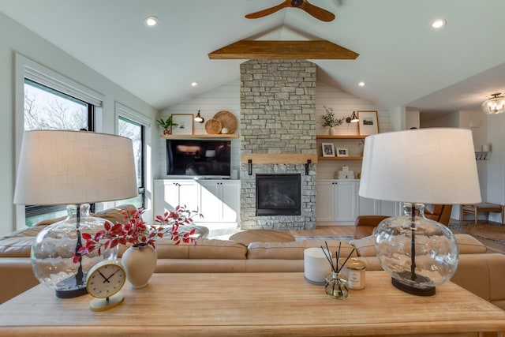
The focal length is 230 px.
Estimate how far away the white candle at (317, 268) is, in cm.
100.2
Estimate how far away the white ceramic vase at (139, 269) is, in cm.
94.4
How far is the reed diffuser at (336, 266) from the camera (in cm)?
92.2
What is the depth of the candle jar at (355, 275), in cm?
96.2
